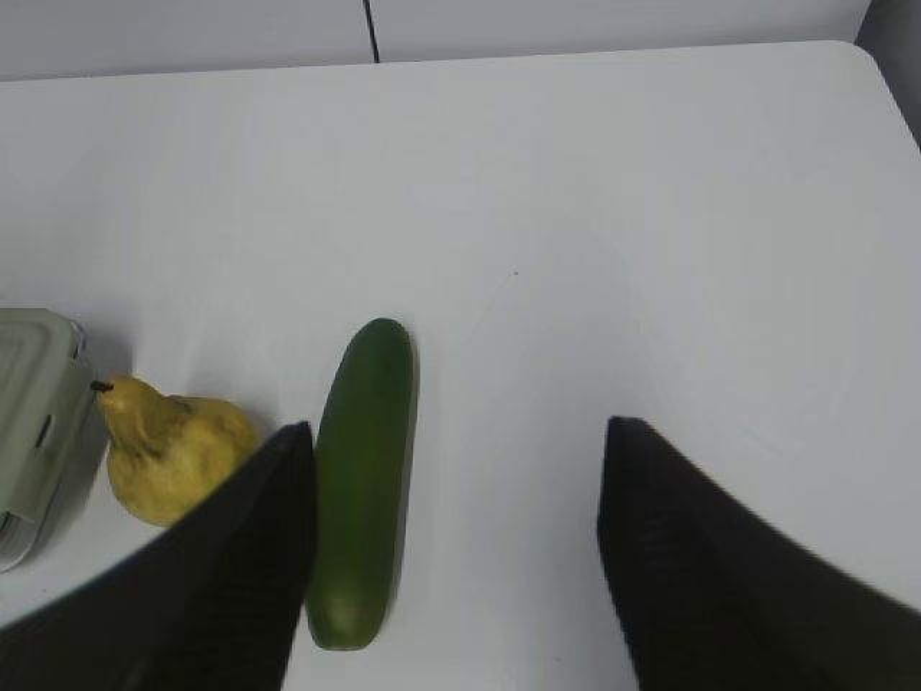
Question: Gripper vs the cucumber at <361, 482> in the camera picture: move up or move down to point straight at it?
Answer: down

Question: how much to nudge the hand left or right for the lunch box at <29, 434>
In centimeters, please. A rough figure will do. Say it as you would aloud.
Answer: twenty-one centimetres to the left

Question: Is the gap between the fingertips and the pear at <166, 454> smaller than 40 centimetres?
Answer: yep

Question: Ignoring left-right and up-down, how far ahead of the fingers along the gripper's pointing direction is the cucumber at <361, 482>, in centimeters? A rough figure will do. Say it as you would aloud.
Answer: eighteen centimetres

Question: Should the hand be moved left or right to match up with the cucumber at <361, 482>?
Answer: left

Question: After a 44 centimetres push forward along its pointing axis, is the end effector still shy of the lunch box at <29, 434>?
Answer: nope

